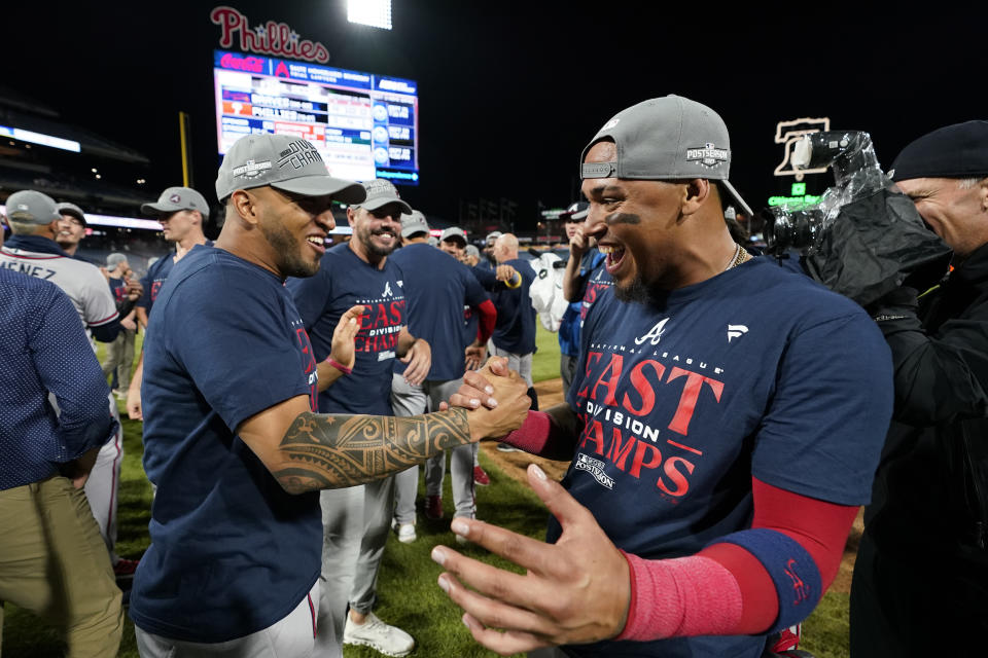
Relative to the camera, the navy blue t-shirt at (208, 466) sits at a depth of 91.4 cm.
The gray championship cap at (666, 144) sits 80.5 cm from the camera.
The picture puts the camera rain cover at a depth of 82.5 cm.
The red compression arm sleeve at (733, 574) and pixel (702, 366) differ in depth, and the closer of them is the red compression arm sleeve at (733, 574).
